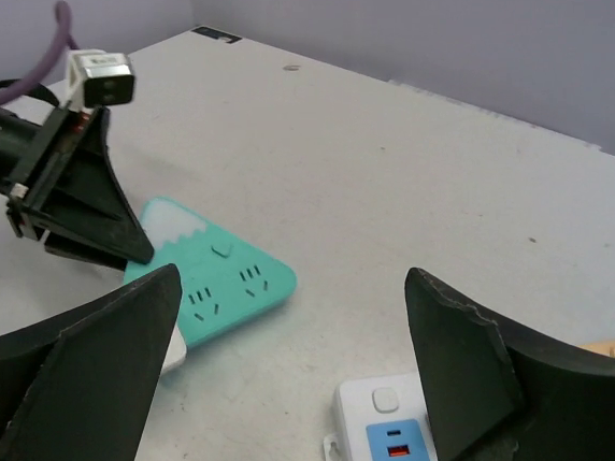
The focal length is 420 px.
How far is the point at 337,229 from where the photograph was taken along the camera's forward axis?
1.420 ft

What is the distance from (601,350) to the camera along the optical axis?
0.780 ft

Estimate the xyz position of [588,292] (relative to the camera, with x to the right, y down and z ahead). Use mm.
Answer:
(255, 56, 376)

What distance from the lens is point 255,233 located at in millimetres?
427

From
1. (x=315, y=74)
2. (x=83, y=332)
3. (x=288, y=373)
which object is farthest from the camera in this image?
(x=315, y=74)

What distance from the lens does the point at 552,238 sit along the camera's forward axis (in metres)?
0.43

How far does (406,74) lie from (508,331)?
0.66 m

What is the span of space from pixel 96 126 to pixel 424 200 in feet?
1.08

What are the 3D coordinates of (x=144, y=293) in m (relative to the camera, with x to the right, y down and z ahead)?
(-0.047, 0.018, 0.121)

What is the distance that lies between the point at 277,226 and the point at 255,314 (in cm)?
13.5

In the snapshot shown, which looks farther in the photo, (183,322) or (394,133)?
(394,133)

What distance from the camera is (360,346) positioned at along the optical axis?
1.107 ft

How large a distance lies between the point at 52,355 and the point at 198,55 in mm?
758

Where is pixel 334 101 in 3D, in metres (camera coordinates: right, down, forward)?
(0.041, -0.191, 0.624)

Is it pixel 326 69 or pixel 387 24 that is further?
pixel 326 69

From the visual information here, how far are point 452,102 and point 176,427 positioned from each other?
0.56 metres

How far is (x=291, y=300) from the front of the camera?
1.212 ft

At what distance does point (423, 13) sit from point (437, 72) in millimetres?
88

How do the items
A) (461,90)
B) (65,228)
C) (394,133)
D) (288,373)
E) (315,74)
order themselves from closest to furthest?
(65,228), (288,373), (394,133), (461,90), (315,74)

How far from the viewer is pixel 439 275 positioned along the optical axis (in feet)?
1.28

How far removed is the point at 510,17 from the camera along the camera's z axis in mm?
541

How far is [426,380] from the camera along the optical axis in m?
0.12

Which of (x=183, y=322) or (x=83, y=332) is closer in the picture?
(x=83, y=332)
